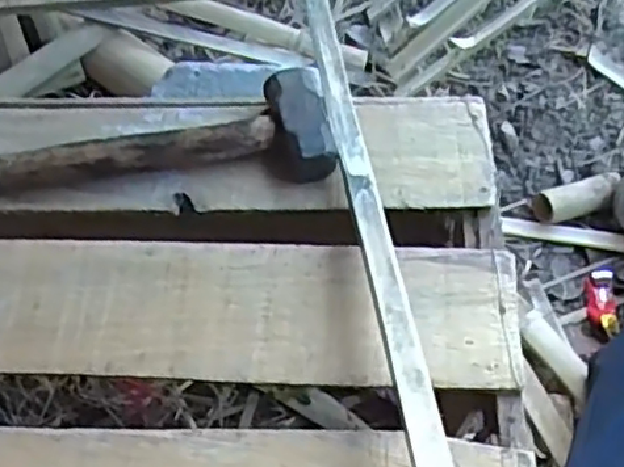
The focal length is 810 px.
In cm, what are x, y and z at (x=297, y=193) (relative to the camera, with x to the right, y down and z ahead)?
(-1.0, -2.7, 53.7)

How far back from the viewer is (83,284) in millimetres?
504

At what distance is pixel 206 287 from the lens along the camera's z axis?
0.50 m

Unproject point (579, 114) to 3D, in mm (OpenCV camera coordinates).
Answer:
(325, -144, 988)

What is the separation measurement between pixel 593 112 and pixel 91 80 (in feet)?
2.01

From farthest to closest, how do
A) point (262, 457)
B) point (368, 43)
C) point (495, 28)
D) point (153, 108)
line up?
1. point (368, 43)
2. point (495, 28)
3. point (153, 108)
4. point (262, 457)

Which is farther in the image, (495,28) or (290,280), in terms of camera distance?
(495,28)

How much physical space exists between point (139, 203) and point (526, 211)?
1.718 feet

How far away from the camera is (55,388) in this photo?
78.5cm

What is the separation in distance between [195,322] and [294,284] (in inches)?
2.59

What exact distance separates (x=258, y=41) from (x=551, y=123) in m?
0.38

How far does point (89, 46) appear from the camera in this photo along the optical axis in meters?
0.96

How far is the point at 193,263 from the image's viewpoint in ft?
1.67

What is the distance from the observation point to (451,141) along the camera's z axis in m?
0.55

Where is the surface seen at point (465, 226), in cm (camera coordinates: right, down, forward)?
(10.1, -0.5, 53.3)

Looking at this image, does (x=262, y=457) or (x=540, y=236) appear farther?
(x=540, y=236)

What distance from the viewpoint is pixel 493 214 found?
529 mm

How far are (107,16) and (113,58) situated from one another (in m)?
0.08

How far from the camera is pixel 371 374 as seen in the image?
46.7 centimetres

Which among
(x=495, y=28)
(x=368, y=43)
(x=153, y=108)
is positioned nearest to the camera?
(x=153, y=108)

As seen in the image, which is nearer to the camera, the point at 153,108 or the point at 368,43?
the point at 153,108

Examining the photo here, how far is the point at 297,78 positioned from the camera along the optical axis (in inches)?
21.75

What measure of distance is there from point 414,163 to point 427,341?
0.428 ft
